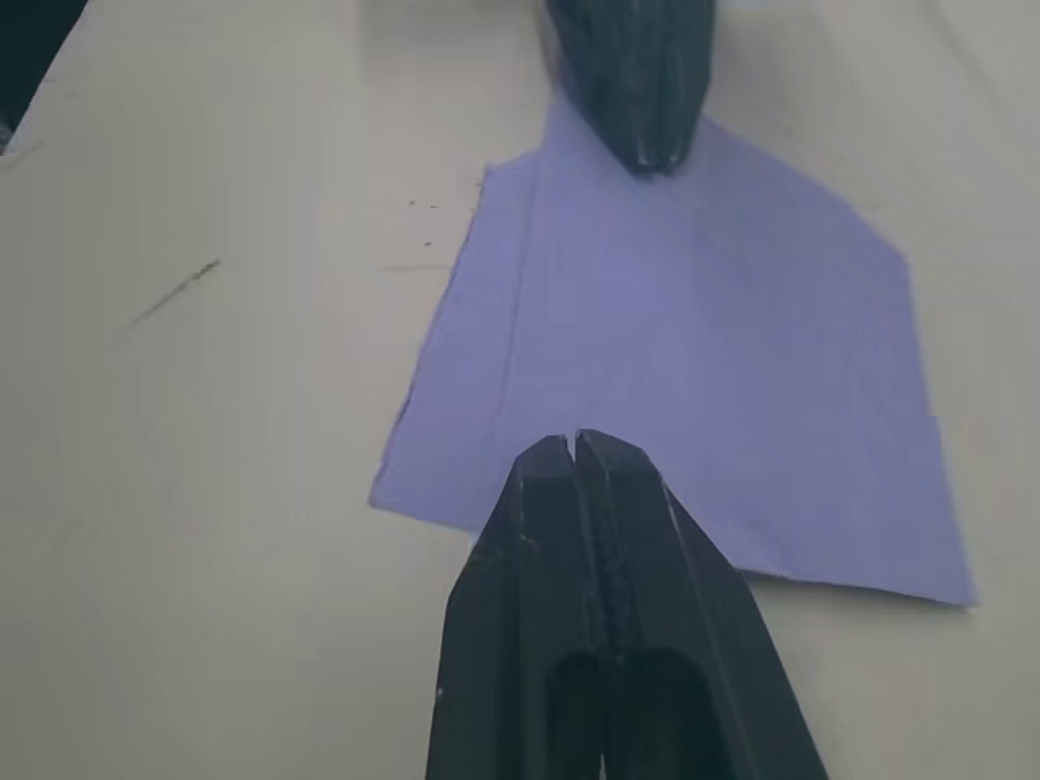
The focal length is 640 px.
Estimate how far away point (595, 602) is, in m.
0.063
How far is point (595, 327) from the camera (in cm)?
11.3
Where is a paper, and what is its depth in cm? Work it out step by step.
Pixel: (712, 316)
Opposite edges: (442, 303), (922, 376)
Size in the image = √((922 - 442)² + (376 - 303)²) = 486 px
Physical size ≈ 8.9 cm
Distance = focal length · physical size / size in the image = 640 · 8.9 / 486 = 11.7 cm
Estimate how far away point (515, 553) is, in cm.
6.7
